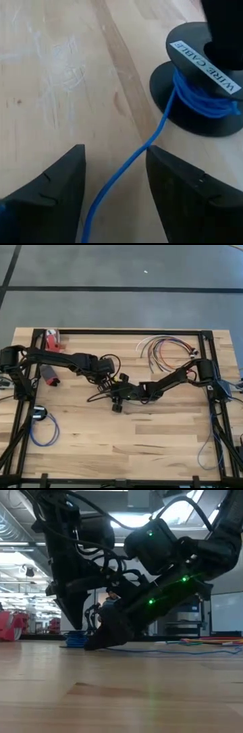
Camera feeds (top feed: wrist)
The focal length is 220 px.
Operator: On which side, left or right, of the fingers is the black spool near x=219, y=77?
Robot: right
